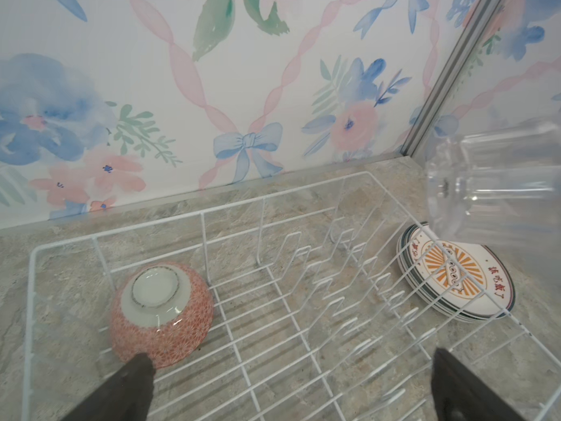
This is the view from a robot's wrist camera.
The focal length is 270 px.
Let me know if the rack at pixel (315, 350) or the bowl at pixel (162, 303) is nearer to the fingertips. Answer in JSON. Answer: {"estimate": "bowl"}
